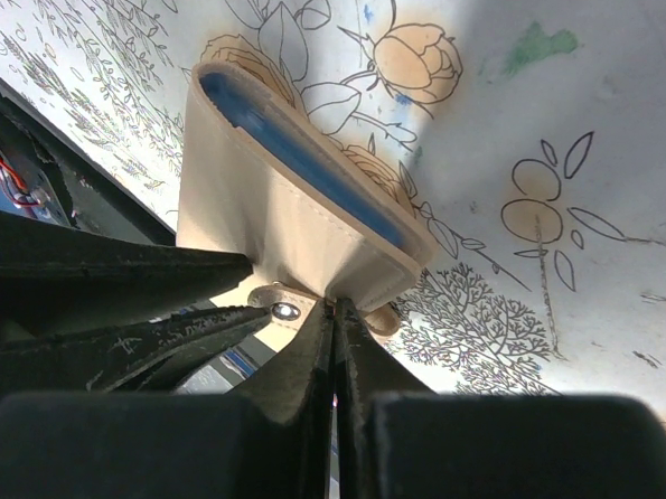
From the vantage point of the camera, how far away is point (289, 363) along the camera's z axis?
9.4 cm

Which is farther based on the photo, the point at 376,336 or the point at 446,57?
the point at 376,336

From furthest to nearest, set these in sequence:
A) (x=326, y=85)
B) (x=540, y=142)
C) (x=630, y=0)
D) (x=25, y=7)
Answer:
1. (x=25, y=7)
2. (x=326, y=85)
3. (x=540, y=142)
4. (x=630, y=0)

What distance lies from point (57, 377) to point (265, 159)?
0.219ft

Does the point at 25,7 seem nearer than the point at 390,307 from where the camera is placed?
No

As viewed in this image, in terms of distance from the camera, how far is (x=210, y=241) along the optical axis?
0.532 ft

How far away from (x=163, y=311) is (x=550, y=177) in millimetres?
115

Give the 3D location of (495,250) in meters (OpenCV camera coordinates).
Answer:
(0.037, 0.000, 0.109)

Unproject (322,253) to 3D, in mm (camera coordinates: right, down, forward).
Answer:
(-3, 1, 132)

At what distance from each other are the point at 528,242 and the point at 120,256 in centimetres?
9.6

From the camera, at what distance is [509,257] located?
108mm

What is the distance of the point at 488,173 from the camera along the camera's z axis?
0.097 metres

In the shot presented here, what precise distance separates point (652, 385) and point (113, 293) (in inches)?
5.13

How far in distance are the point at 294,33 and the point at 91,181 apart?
0.212 meters

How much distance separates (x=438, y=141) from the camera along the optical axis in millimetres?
101

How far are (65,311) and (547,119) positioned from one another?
4.66 inches

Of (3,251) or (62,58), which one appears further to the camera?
(62,58)

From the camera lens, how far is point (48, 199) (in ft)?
1.084

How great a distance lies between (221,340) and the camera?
13.5 centimetres

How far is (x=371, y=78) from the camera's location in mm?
101

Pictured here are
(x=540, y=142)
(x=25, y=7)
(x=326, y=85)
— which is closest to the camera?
(x=540, y=142)

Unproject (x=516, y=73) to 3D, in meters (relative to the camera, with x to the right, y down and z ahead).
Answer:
(0.031, -0.030, 0.081)

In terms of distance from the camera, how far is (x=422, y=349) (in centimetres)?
15.8
